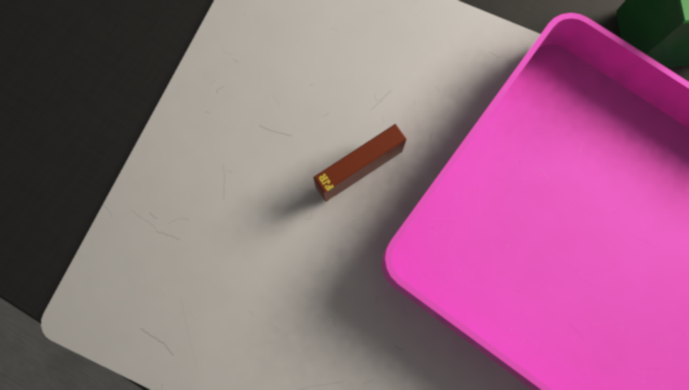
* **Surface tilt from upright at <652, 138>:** 90 deg
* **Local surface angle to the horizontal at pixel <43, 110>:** 0 deg
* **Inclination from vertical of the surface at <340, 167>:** 90 deg
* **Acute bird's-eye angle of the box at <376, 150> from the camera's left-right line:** 34 deg
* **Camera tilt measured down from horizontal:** 79 deg
